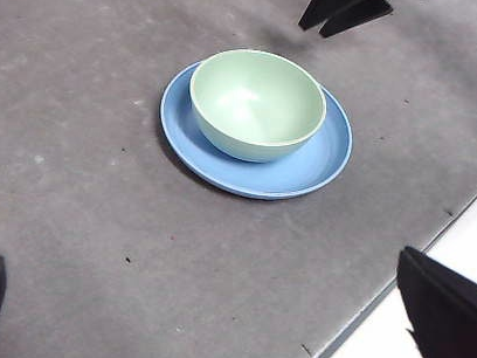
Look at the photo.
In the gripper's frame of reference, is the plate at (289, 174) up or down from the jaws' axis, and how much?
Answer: 147 mm down
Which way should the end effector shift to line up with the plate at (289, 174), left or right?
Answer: Right
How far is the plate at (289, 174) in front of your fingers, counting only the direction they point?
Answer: 372 mm
